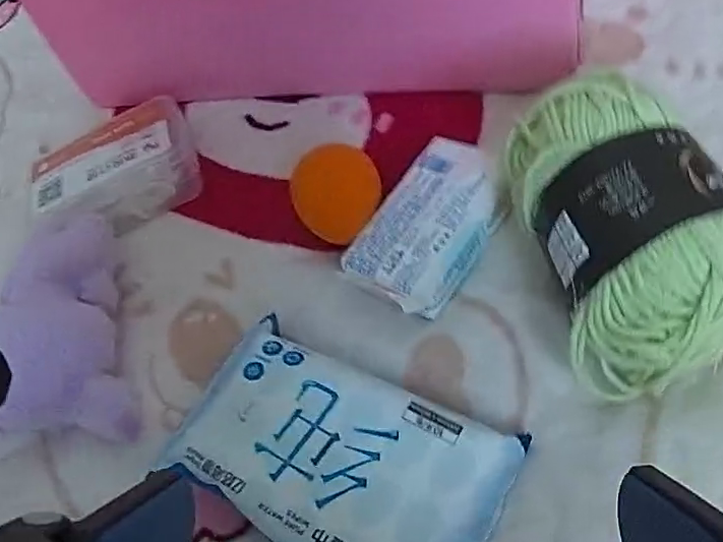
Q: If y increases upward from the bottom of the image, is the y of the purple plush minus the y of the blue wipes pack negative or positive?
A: Positive
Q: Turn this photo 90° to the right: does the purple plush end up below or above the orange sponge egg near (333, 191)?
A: Above
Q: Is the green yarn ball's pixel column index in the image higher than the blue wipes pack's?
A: Yes
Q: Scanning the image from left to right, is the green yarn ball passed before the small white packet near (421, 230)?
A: No
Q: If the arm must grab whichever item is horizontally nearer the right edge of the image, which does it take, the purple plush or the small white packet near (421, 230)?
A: The small white packet
